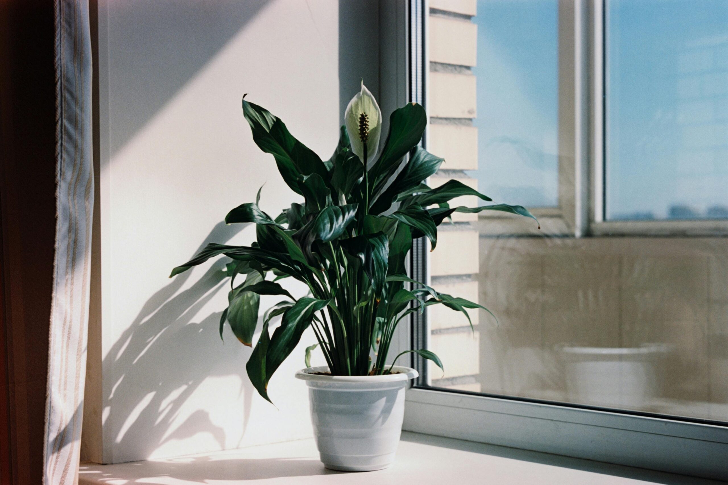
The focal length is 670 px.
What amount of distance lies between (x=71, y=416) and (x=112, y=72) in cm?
66

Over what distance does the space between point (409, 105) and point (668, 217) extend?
0.54 metres

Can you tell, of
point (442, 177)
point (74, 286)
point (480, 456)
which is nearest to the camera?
point (74, 286)

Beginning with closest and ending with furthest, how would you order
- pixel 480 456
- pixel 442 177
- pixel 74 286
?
pixel 74 286 → pixel 480 456 → pixel 442 177

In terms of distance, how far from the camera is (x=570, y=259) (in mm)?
1414

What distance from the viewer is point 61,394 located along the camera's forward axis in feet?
3.67

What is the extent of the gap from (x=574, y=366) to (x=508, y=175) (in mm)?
446

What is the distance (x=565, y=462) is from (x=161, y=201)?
3.20ft

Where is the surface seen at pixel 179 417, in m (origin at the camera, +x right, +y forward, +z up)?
(-0.38, 1.39, -0.36)

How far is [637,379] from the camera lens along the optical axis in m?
1.31

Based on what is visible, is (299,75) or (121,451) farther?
(299,75)

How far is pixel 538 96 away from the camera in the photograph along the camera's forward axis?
147 centimetres

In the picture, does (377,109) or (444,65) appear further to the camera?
(444,65)

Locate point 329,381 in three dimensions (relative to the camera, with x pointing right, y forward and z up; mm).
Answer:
(-63, 1216, -253)

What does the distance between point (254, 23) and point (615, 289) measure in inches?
38.8

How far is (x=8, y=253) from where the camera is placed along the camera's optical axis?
1.16 m

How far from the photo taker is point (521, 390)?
148 centimetres

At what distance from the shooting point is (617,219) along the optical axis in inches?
52.9

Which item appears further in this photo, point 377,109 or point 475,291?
point 475,291

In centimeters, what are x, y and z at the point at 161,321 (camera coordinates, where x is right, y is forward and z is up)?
(-42, 137, -16)

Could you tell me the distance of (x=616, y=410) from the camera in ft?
4.37

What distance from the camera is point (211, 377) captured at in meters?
1.43

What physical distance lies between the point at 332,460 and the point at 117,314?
509mm
